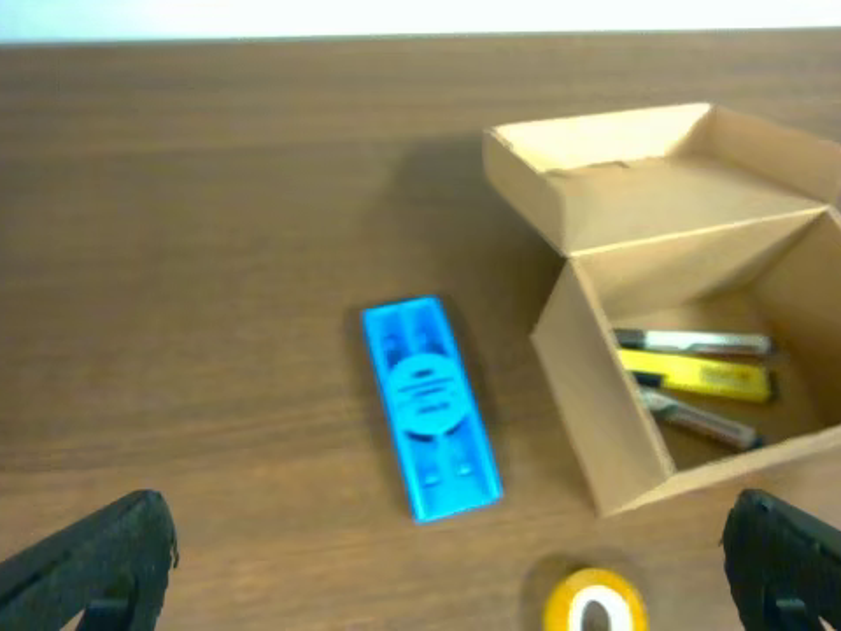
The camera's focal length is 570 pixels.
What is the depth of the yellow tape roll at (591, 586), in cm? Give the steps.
True size: about 5.1 cm
Opposite edges: (549, 599), (640, 599)
Size in pixels = 640 - 549 = 91 px
Distance = focal length * true size / size in pixels = 570 * 5.1 / 91 = 31.9 cm
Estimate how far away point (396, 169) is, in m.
0.486
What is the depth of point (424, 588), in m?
0.329
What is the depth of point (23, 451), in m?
0.345
